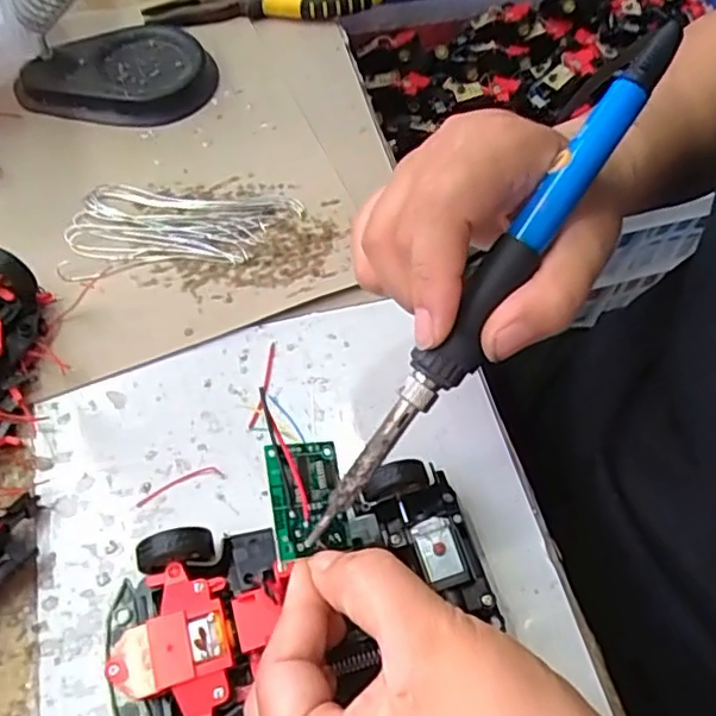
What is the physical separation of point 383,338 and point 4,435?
0.182 metres

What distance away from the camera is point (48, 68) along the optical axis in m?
0.416

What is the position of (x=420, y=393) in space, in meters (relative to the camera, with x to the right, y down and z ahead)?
(0.021, 0.012, 0.226)

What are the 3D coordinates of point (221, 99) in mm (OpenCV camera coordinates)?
(-85, -162, 428)

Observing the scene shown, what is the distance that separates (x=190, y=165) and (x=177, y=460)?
0.598 feet

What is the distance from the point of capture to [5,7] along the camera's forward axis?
14.94 inches

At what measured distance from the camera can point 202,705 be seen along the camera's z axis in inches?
9.62

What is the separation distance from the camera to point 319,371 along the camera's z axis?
0.337m

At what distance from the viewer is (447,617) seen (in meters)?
0.196

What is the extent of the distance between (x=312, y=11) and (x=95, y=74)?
15.0cm

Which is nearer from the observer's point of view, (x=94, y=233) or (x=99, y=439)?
(x=99, y=439)

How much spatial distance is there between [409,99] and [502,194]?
92.0 cm

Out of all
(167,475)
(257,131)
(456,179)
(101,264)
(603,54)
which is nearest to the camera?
(456,179)

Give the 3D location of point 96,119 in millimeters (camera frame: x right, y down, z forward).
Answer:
(-158, -145, 419)

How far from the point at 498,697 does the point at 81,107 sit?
0.396 m

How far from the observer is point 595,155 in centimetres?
21.9

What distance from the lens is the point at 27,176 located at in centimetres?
39.5

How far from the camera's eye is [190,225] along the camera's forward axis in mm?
379

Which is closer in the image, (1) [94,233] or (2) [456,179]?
(2) [456,179]

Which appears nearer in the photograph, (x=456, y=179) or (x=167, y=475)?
(x=456, y=179)

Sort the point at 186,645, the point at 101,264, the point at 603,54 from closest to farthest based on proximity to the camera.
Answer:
the point at 186,645
the point at 101,264
the point at 603,54

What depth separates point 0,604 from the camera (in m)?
0.283

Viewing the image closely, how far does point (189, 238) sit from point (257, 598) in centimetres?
20.2
